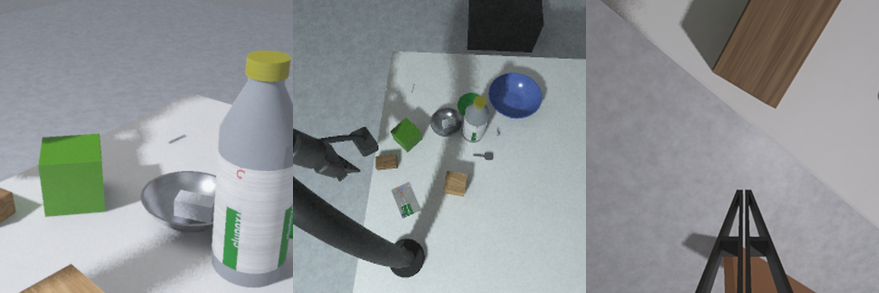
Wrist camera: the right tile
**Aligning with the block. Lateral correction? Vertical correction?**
It needs 14 mm to the right and 67 mm up.

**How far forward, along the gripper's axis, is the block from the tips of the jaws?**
Close to 27 mm.

